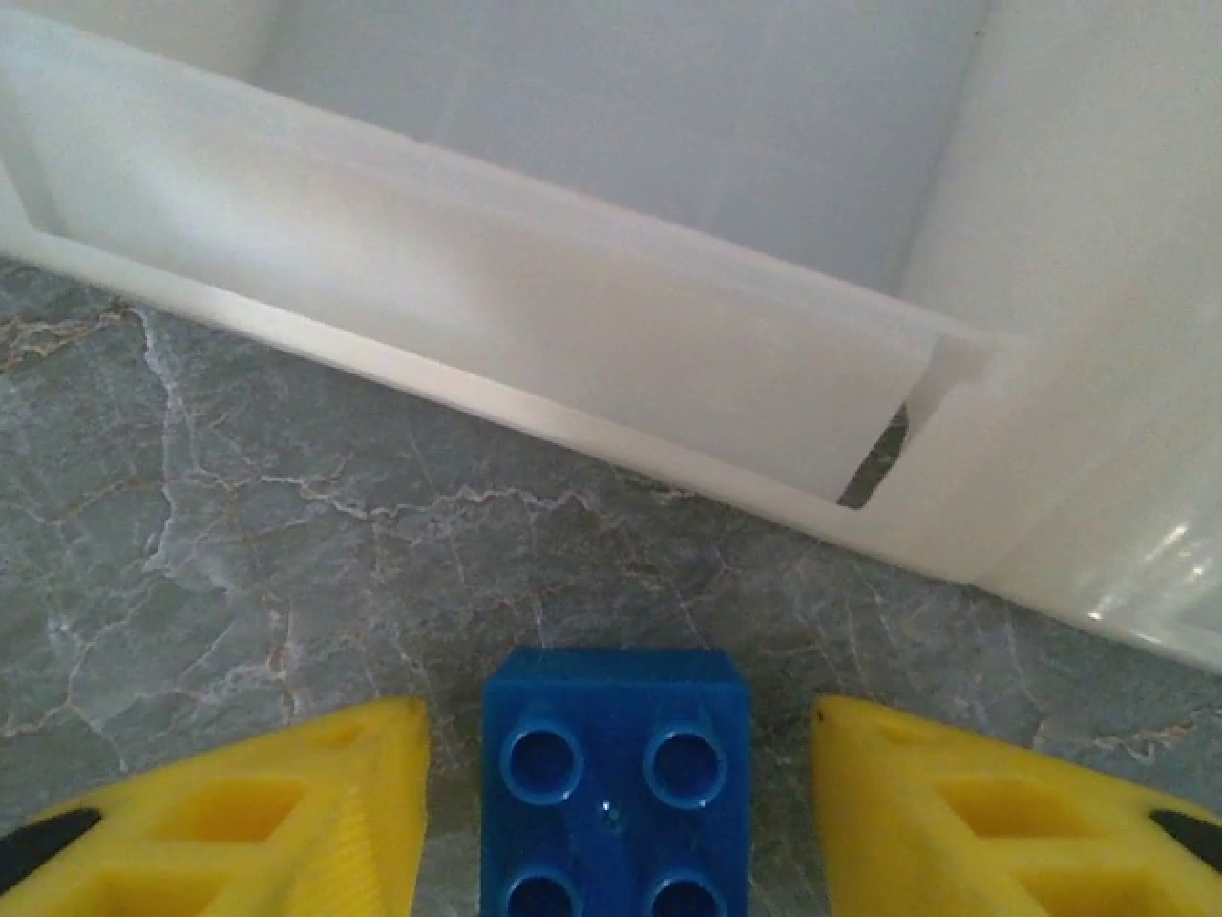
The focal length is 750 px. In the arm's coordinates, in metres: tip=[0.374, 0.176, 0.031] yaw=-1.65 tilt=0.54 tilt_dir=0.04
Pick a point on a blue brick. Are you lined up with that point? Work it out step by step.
Blue brick: pixel (611, 784)
Going straight down, the gripper lands at: (621, 733)
Offset right in the image ≈ -0.001 m
Offset up in the image ≈ -0.004 m
Image right, in the arm's axes = (cos(yaw), sin(yaw)) = (cos(-1.65), sin(-1.65)) = (-0.079, -0.997)
Image up, in the arm's axes = (-sin(yaw), cos(yaw)) = (0.997, -0.079)
Move = offset right × image right + offset up × image up = -0.001 × (-0.079, -0.997) + (-0.004) × (0.997, -0.079) = (-0.004, 0.001) m
Target = tip + move = (0.374, 0.176) + (-0.004, 0.001) = (0.370, 0.177) m
Length of the move = √((-0.004)² + 0.001²) = 0.004 m
Lined up (within 0.02 m)? 0.004 < 0.02, so yes
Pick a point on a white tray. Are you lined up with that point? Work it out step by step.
White tray: pixel (573, 287)
Going straight down, the gripper lands at: (621, 733)
Offset right in the image ≈ -0.002 m
Offset up in the image ≈ 0.047 m
Image right, in the arm's axes = (cos(yaw), sin(yaw)) = (cos(-1.65), sin(-1.65)) = (-0.079, -0.997)
Image up, in the arm's axes = (-sin(yaw), cos(yaw)) = (0.997, -0.079)
Move = offset right × image right + offset up × image up = -0.002 × (-0.079, -0.997) + 0.047 × (0.997, -0.079) = (0.047, -0.002) m
Target = tip + move = (0.374, 0.176) + (0.047, -0.002) = (0.421, 0.174) m
Length of the move = √(0.047² + (-0.002)²) = 0.047 m
Lined up (within 0.02 m)? 0.047 ≥ 0.02, so no
